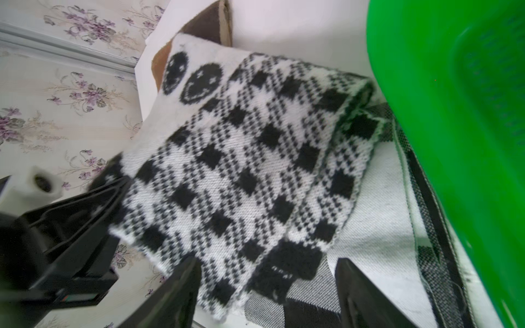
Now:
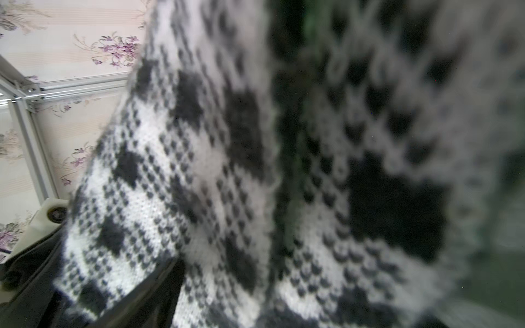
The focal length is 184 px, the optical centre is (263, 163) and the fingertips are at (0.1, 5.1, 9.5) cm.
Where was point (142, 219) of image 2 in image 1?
[211, 188]
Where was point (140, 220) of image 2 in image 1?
[209, 189]
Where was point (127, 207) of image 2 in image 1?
[202, 180]
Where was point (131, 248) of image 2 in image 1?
[196, 206]
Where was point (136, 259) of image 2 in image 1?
[198, 213]
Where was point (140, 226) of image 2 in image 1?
[207, 192]
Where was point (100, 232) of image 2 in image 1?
[173, 193]
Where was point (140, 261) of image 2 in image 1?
[200, 215]
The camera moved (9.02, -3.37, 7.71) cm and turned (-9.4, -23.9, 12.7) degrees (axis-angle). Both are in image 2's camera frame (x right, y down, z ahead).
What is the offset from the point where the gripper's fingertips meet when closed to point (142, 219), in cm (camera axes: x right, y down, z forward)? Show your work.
Same point in image 1: (211, 188)
Lens distortion: small
Without the rotation = (211, 188) rotated by (9.4, 23.9, -12.7) degrees = (292, 159)
Parallax in x = 292 − 142 = 150 px
Pixels from centre = 292 − 263 = 29 px
Depth = (focal length × move right − pixels from centre × move ahead) ÷ parallax = (184 × 9.02 − 29 × 7.71) ÷ 150 = (1659.68 − 223.59) ÷ 150 = 1436.09 ÷ 150 = 9.6 cm
Right of the camera ≈ -6.3 cm
Down from the camera ≈ 2.7 cm
Offset = (right, down, depth) − fingertips = (-6.3, 2.7, 9.6) − (0.1, 5.1, 9.5) = (-6.4, -2.4, 0.1) cm
Would closing now pinch that exact spot? no
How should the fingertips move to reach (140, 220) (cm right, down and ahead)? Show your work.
Same point in image 1: (209, 189)
Lens distortion: small
Without the rotation = (209, 189) rotated by (9.4, 23.9, -12.7) degrees = (291, 161)
Parallax in x = 291 − 140 = 151 px
Pixels from centre = 291 − 263 = 28 px
Depth = (focal length × move right − pixels from centre × move ahead) ÷ parallax = (184 × 9.02 − 28 × 7.71) ÷ 151 = (1659.68 − 215.88) ÷ 151 = 1443.8 ÷ 151 = 9.6 cm
Right of the camera ≈ -6.4 cm
Down from the camera ≈ 2.8 cm
Offset = (right, down, depth) − fingertips = (-6.4, 2.8, 9.6) − (0.1, 5.1, 9.5) = (-6.5, -2.3, 0.1) cm
Would closing now pinch that exact spot? no
